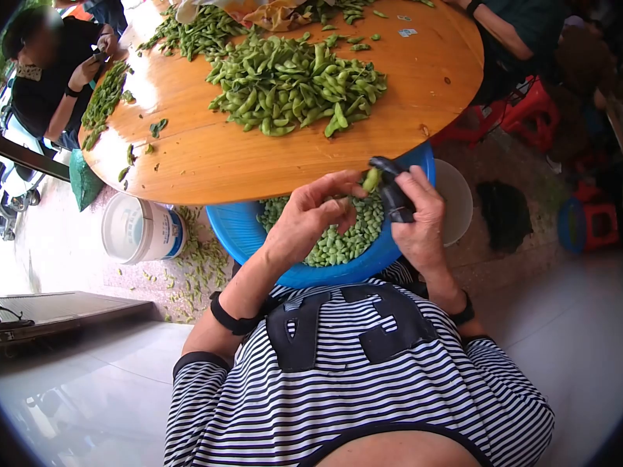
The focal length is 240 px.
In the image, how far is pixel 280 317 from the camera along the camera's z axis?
10.05 inches

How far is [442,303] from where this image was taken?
0.277m

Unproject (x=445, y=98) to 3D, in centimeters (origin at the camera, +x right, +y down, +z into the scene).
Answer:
(23.9, -23.8, 32.5)

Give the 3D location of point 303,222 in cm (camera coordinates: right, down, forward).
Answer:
(-0.9, -1.2, 26.2)

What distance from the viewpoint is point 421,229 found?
9.49 inches

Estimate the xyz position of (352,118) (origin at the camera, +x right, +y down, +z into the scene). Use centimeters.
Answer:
(6.0, -17.0, 32.0)

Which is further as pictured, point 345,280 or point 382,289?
point 345,280

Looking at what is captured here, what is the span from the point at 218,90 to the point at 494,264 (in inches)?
54.74

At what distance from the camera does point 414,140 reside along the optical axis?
0.322 metres

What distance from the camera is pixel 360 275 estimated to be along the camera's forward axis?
351mm

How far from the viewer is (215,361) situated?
27.7cm

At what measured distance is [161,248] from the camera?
86.2 centimetres

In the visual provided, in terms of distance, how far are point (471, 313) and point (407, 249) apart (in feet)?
0.556

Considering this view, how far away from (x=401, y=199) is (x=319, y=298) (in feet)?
0.519

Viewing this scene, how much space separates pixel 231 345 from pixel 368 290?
8.03 inches

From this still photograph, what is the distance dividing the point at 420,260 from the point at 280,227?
165 millimetres

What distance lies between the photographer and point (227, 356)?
0.296 m

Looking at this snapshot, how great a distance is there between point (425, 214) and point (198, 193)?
0.314 metres

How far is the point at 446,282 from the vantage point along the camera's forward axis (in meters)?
0.263
